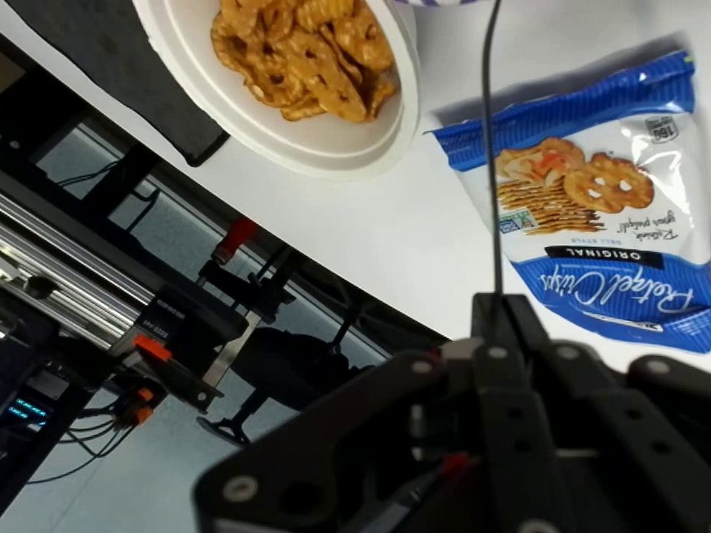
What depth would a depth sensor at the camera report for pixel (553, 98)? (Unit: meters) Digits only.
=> 0.255
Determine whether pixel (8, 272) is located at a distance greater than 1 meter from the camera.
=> no
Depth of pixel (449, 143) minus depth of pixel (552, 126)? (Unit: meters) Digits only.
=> 0.049
